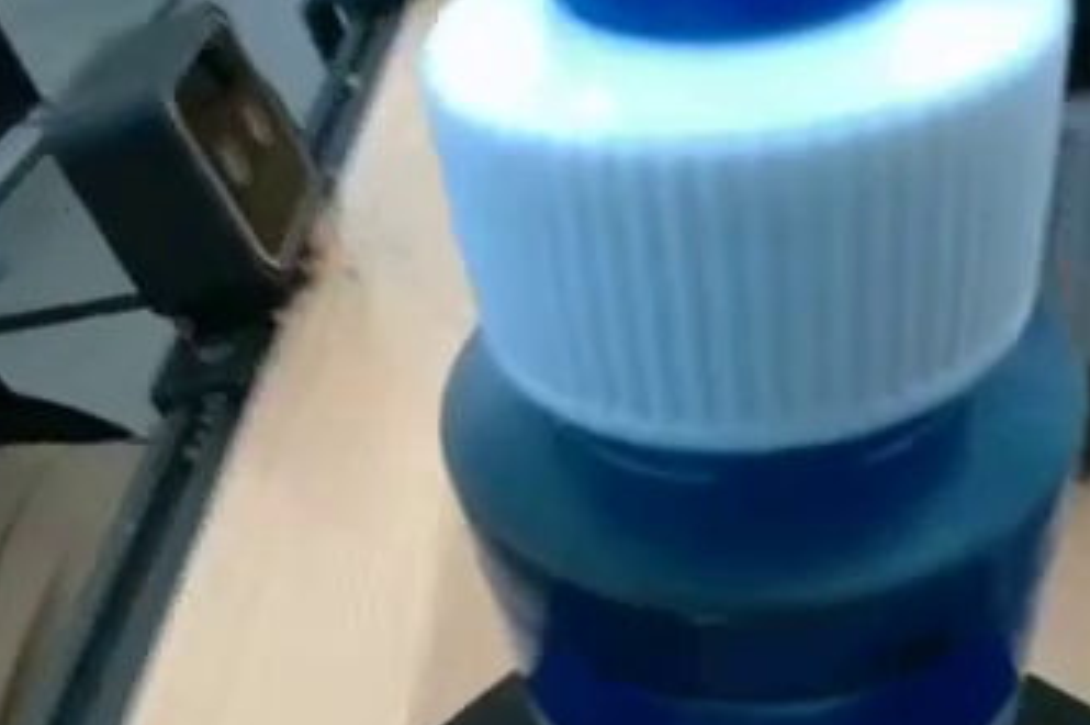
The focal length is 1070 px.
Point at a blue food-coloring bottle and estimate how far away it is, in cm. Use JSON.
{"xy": [749, 77], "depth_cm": 4.4}
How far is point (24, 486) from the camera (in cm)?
56.6
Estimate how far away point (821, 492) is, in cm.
5.5
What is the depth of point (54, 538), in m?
0.530
